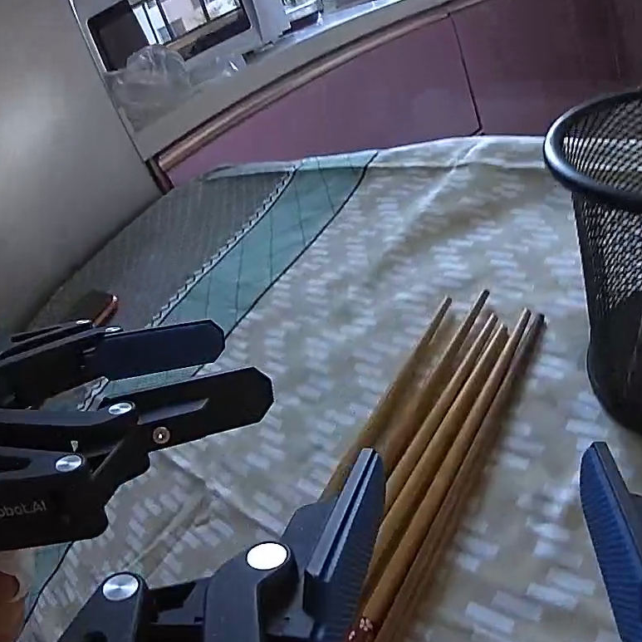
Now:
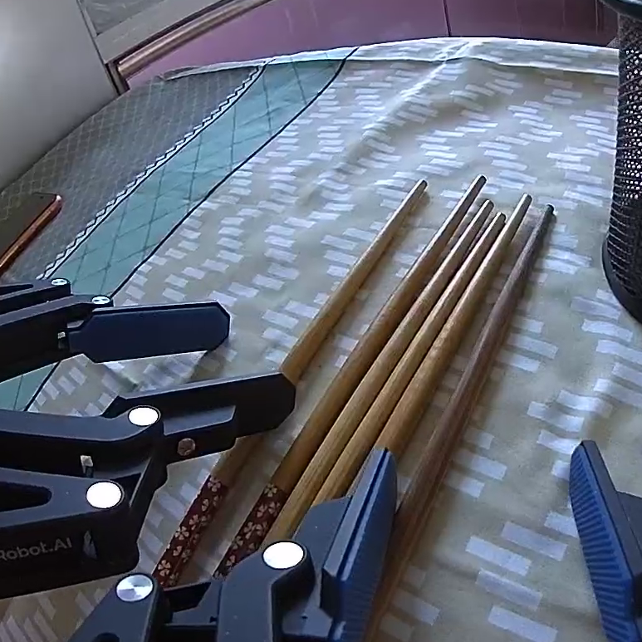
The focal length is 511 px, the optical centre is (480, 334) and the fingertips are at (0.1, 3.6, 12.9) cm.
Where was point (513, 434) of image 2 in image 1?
[504, 520]
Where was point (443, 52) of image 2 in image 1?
[453, 157]
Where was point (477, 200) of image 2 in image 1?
[482, 311]
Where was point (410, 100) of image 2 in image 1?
[425, 210]
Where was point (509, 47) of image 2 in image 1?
[513, 148]
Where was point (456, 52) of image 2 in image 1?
[464, 156]
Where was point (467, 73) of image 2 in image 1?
[475, 178]
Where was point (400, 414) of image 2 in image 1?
[415, 506]
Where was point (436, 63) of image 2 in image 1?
[447, 168]
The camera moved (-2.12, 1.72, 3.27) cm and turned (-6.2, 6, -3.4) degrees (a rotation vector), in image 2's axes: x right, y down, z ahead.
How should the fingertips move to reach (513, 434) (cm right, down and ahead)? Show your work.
Same point in image 1: (504, 520)
Lens distortion: small
Corrected for the turn = (504, 520) rotated by (6.2, -6, 3.4) degrees = (441, 459)
Disparity in x = 441 − 513 = -72 px
Pixels from centre = 441 − 480 = -39 px
Depth = (focal length × move right − pixels from centre × move ahead) / disparity = (511 × (-2.12) − (-39) × 3.27) / (-72) = (-1083.32 − (-127.53)) / (-72) = -955.79 / (-72) = 13.3 cm
Right of the camera = (x − centre x) × depth / focal length = (513 − 480) × 13.3 / 511 = 0.9 cm
Down from the camera = (y − centre y) × depth / focal length = (434 − 334) × 13.3 / 511 = 2.6 cm
Offset = (right, down, depth) − fingertips = (0.9, 2.6, 13.3) − (0.1, 3.6, 12.9) = (0.8, -1.0, 0.4) cm
Between the fingers? maybe
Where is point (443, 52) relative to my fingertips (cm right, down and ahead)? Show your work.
Same point in image 1: (453, 157)
Lens distortion: too large to triangulate
Depth by eye ≈ 28.7 cm
Right of the camera ≈ -2.4 cm
Down from the camera ≈ -17.8 cm
Offset = (right, down, depth) − fingertips = (-2.4, -17.8, 28.7) − (0.1, 3.6, 12.9) = (-2.5, -21.4, 15.8) cm
Between the fingers? no
